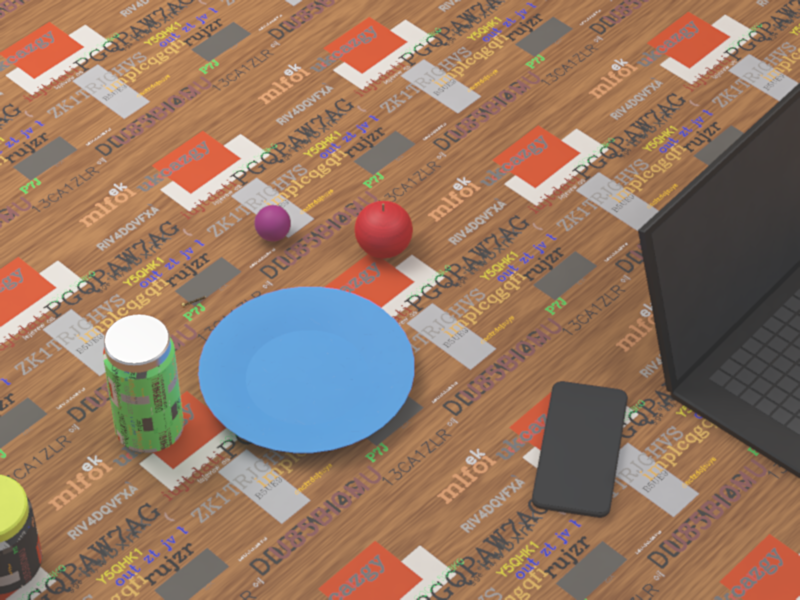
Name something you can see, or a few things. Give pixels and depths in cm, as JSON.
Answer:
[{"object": "ball", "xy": [272, 223], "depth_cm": 238.6}, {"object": "plate", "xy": [306, 369], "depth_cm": 229.0}]

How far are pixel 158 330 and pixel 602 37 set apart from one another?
759 millimetres

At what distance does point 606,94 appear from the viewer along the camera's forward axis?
2.567 metres

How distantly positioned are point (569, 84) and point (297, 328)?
0.484m

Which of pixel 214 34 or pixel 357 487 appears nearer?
pixel 357 487

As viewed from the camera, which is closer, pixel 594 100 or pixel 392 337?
pixel 392 337

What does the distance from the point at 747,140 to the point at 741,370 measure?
23.8 centimetres

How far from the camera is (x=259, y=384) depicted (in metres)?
2.277

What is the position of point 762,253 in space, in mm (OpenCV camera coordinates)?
(376, -48, 2304)

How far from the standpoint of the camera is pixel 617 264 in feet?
7.841

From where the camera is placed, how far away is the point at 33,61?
2.610m

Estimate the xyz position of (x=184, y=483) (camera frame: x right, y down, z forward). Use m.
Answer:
(-0.213, 0.182, 2.199)

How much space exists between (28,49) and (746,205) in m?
0.896

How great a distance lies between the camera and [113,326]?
2150 millimetres

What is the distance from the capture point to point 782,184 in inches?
90.26

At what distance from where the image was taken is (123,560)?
7.014 feet

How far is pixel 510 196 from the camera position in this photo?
96.80 inches
